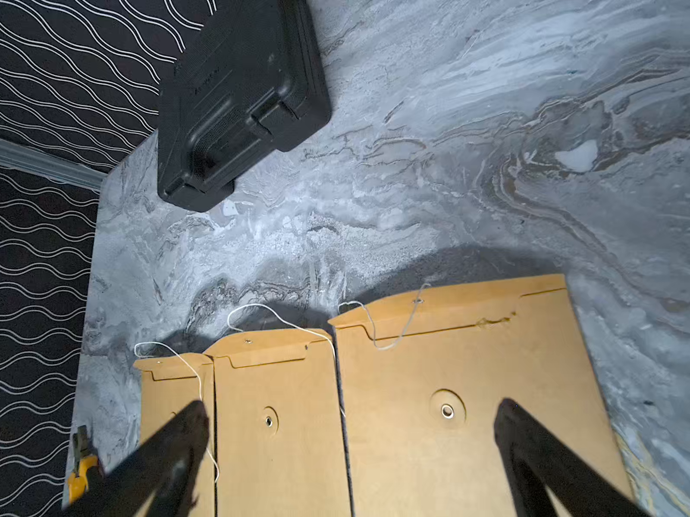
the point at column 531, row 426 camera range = 3.1 inches
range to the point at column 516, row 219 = 7.6 inches
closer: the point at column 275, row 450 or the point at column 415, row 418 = The point at column 415, row 418
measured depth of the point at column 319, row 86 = 11.4 inches
